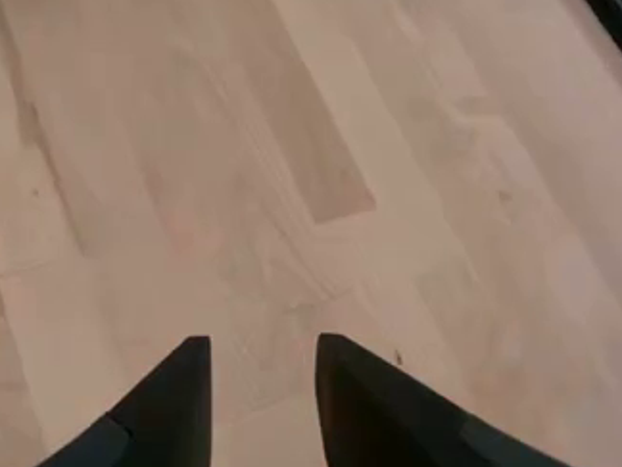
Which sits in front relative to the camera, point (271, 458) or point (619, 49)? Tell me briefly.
Between point (271, 458) and point (619, 49), the lens is nearest to point (271, 458).

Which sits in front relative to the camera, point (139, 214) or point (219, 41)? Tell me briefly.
Between point (139, 214) and point (219, 41), the lens is nearest to point (139, 214).

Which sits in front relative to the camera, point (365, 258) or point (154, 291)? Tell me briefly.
Between point (365, 258) and point (154, 291), the lens is nearest to point (154, 291).

